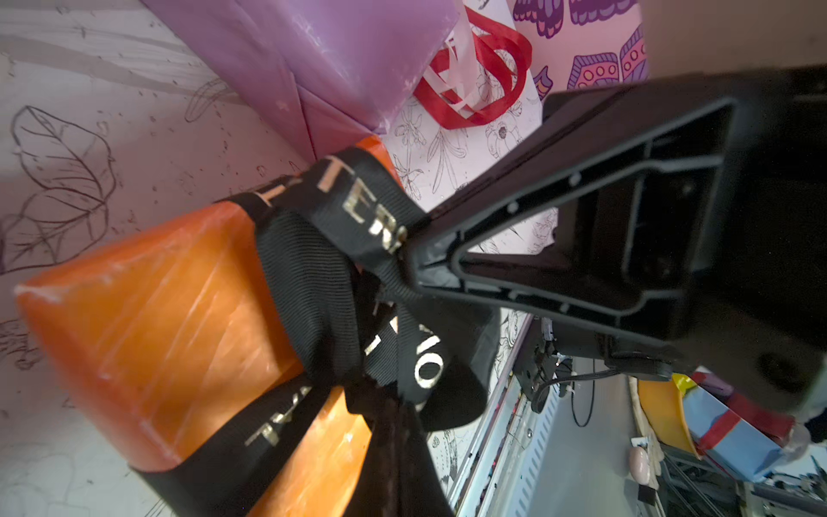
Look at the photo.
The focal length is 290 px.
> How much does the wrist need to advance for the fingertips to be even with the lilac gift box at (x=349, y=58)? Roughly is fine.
10 cm or so.
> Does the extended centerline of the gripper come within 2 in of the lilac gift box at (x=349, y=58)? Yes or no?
no
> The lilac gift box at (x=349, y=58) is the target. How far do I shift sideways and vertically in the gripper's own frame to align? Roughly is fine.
It's 2 cm left and 10 cm up.
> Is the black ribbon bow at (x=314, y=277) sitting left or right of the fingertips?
The answer is left.
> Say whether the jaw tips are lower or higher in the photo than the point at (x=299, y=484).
In the photo, the jaw tips appear higher than the point at (x=299, y=484).
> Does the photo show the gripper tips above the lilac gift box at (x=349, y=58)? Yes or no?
No.
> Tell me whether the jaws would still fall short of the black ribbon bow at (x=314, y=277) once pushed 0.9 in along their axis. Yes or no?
no
